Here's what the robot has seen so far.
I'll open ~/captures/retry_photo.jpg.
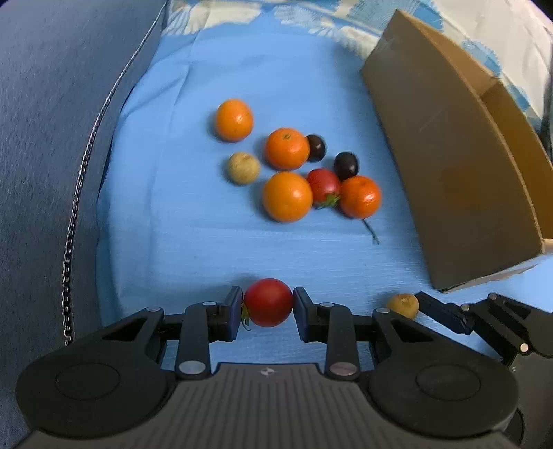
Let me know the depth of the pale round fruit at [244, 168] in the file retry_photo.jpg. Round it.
8 inches.
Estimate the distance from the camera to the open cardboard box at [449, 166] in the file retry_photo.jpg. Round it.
8 inches.
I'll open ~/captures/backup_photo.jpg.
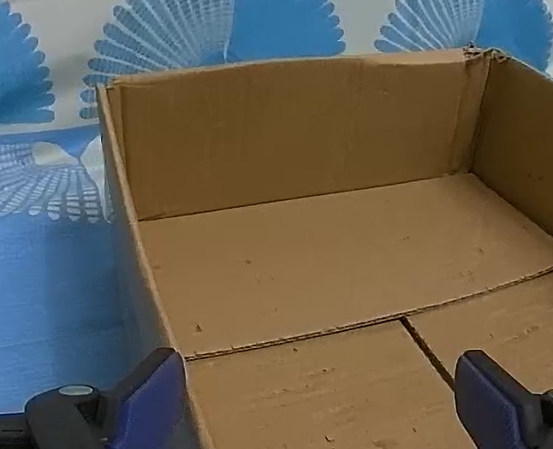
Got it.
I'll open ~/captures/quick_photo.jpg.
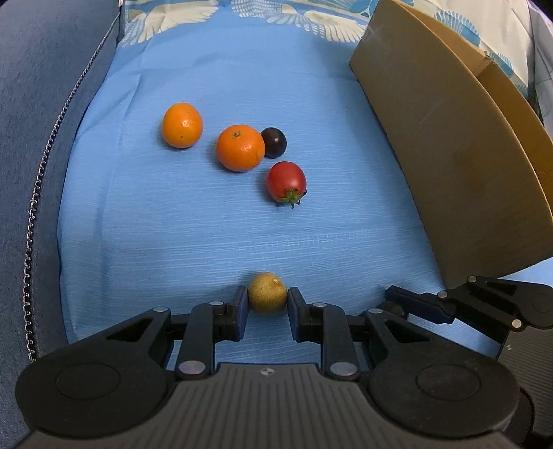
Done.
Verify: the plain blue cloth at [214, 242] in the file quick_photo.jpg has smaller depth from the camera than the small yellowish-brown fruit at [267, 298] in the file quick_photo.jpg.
No.
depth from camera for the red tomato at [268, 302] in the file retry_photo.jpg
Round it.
6 inches.
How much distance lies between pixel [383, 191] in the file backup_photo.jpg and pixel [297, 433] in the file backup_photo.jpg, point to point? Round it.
9 inches.
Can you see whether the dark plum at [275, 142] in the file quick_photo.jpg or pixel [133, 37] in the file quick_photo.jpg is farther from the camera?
Pixel [133, 37] in the file quick_photo.jpg.
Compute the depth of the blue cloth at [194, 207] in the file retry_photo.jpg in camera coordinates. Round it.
8 inches.
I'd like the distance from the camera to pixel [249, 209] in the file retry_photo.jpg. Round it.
8 inches.
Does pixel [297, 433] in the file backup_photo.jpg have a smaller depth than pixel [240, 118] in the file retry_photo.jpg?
No.
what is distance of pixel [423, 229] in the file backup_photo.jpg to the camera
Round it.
17 inches.
